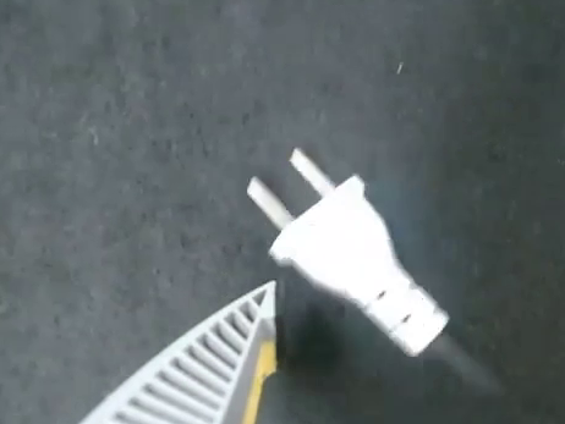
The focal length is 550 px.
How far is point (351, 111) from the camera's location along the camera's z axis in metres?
0.14

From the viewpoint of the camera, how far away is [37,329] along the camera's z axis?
0.13 meters

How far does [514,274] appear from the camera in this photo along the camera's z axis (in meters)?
0.14

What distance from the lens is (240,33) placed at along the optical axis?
0.460ft

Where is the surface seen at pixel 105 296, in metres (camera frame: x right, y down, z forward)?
(-0.042, 0.020, 0.135)

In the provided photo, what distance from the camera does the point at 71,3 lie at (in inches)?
5.52

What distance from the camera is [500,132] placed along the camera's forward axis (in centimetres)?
13.9

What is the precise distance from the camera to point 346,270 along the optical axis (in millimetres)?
135

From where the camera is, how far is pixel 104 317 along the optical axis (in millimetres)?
135

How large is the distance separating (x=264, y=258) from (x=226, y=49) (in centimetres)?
5.3

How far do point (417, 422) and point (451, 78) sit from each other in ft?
0.28

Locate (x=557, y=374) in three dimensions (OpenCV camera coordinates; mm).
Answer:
(68, 40, 135)

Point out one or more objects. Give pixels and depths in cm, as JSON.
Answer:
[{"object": "black cloth", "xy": [118, 73], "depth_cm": 13.9}, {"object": "white plug", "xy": [343, 247], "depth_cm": 13.6}]

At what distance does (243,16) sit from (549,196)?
90mm

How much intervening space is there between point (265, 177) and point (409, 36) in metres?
0.05
